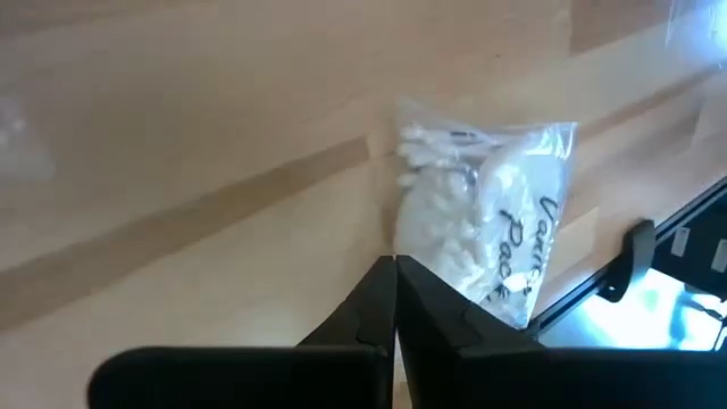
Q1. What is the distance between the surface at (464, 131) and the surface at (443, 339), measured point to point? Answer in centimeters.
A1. 9.3 centimeters

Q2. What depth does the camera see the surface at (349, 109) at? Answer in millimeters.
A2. 112 millimeters

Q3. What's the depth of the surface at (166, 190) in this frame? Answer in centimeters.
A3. 9.4 centimeters

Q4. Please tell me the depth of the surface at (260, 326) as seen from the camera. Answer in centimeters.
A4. 12.3 centimeters

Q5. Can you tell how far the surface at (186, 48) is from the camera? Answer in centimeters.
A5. 8.5 centimeters

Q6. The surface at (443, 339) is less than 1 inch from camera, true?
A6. Nope

